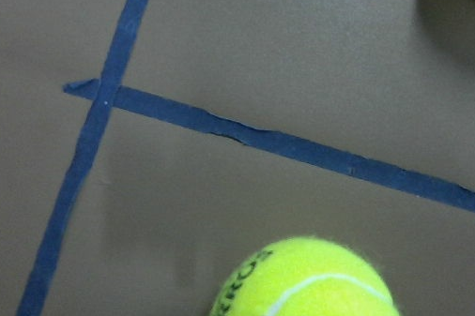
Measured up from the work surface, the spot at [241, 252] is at 0.0 inches.
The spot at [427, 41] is 0.0 inches above the work surface.
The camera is 7.6 inches above the work surface.
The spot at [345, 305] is 2.3 inches above the work surface.
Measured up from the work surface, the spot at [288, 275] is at 2.0 inches.
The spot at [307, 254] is 1.7 inches above the work surface.
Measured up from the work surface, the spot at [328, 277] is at 2.1 inches.
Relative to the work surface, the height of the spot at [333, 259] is 1.7 inches.
